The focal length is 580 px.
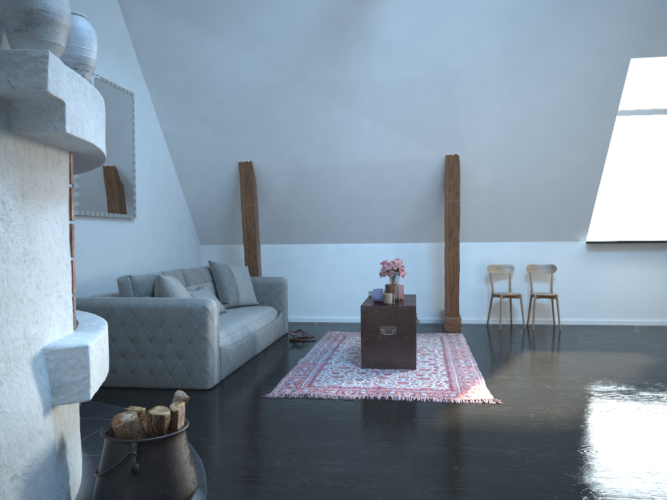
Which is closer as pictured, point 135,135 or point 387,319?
point 387,319

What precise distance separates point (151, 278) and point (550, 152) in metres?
4.03

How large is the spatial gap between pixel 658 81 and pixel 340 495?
5612mm

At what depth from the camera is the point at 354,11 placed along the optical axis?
16.7 feet

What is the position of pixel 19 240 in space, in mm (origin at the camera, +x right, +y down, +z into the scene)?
(-1025, -31, 1888)

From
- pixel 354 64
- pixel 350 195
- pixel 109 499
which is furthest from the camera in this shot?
pixel 350 195

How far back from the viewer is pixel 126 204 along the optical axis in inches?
210

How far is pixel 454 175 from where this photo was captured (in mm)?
6008

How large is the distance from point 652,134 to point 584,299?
6972mm

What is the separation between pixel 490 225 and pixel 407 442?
4125 mm

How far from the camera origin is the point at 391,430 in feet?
9.98

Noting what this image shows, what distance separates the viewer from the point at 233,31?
534 centimetres

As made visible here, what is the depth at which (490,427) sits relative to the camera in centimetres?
308

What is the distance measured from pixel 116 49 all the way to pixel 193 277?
2.18 metres

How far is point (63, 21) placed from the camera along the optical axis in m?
1.82

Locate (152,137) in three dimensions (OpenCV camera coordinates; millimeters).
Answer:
(-1858, -1158, 5917)

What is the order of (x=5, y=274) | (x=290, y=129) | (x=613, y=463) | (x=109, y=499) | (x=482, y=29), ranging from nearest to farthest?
(x=5, y=274) → (x=109, y=499) → (x=613, y=463) → (x=482, y=29) → (x=290, y=129)

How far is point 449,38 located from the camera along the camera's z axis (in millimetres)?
5175

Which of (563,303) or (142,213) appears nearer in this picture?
(142,213)

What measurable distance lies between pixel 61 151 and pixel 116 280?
3.21 m

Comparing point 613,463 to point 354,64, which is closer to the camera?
point 613,463

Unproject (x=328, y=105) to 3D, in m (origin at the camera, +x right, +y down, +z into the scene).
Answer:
(-0.05, -1.44, 5.75)

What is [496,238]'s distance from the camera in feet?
21.9
